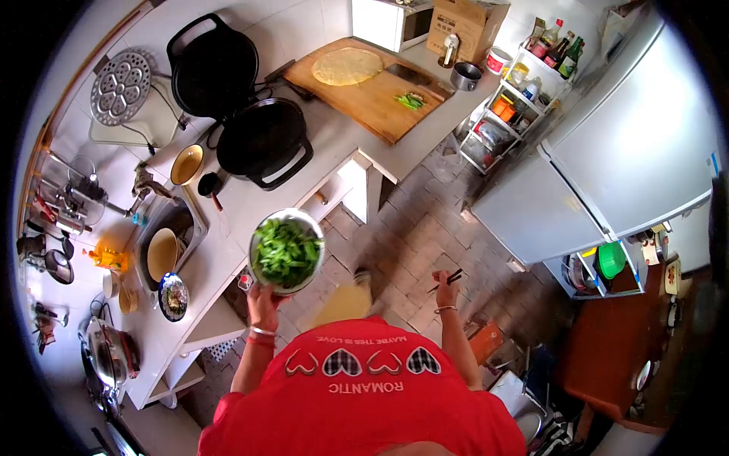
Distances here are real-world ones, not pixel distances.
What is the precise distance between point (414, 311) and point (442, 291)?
0.832 meters

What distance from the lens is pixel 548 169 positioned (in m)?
0.920

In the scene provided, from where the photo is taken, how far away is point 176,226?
29.85 inches

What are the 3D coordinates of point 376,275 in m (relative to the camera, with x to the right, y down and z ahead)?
(0.029, 0.272, 1.366)

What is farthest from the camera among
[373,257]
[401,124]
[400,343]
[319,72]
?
[373,257]

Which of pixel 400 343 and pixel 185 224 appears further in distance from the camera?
pixel 185 224

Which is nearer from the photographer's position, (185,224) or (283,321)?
(185,224)

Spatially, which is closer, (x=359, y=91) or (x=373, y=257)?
(x=359, y=91)

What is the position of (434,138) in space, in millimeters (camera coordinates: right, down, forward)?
(231, -332, 789)

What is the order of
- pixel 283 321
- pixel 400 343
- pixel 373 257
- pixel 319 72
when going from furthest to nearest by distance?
1. pixel 373 257
2. pixel 283 321
3. pixel 319 72
4. pixel 400 343

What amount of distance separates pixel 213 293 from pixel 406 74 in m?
1.125

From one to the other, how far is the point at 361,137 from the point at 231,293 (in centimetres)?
133.6

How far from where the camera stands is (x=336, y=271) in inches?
53.49

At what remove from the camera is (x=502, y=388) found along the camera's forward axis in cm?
88.5

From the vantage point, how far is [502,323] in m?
1.423

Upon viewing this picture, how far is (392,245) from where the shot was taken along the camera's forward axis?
4.626ft

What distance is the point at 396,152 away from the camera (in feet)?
2.524

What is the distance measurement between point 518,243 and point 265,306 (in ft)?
4.394

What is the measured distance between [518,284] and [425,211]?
860 millimetres

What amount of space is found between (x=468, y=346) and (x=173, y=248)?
41.41 inches

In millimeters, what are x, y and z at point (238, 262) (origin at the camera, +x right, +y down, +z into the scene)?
(-418, 105, 648)

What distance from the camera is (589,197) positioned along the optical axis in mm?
537

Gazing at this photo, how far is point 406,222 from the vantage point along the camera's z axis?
4.731 feet
